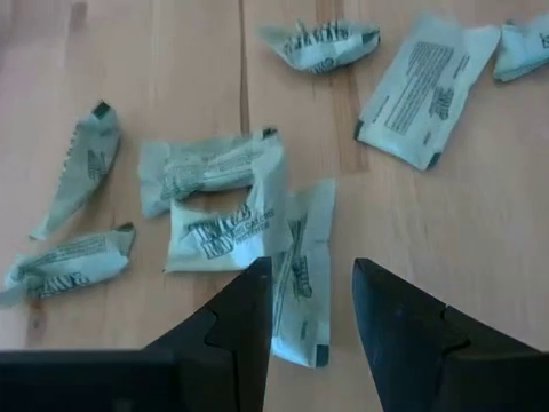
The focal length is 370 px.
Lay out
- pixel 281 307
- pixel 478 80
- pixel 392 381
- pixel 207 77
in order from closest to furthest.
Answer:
pixel 392 381
pixel 281 307
pixel 478 80
pixel 207 77

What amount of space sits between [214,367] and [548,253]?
11.7 cm

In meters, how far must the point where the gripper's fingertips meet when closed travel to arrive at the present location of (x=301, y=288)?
0.010

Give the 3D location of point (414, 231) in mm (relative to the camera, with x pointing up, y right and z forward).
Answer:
(-9, 47, 124)

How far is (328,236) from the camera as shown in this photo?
123mm

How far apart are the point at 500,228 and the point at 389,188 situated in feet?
0.124

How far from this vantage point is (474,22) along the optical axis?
0.145 metres

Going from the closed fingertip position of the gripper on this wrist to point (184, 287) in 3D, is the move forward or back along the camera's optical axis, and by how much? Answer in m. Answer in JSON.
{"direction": "forward", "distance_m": 0.022}

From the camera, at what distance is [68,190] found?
134mm

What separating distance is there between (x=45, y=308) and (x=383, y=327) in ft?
0.406

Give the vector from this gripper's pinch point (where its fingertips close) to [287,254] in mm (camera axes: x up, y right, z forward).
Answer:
(5, -8, 9)

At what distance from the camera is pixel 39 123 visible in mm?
165

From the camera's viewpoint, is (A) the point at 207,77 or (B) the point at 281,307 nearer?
(B) the point at 281,307

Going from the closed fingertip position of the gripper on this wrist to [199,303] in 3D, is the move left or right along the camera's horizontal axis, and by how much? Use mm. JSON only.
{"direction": "left", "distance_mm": 38}

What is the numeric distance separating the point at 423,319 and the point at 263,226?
0.185 feet

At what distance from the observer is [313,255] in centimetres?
12.0

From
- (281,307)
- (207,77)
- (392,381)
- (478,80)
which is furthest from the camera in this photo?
(207,77)

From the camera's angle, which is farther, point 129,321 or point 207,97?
point 207,97

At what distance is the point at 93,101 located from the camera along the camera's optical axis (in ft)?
0.538

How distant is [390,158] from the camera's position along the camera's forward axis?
0.437 ft

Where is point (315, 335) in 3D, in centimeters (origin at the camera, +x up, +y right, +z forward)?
(-4.0, 1.3, 11.4)

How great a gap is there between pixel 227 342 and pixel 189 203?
0.275 feet

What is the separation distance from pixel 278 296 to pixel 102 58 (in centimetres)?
13.7

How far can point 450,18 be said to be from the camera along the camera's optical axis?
14.7cm

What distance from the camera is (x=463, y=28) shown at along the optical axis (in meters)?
0.144

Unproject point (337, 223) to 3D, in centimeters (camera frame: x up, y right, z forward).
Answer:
(-0.6, 2.2, 12.9)
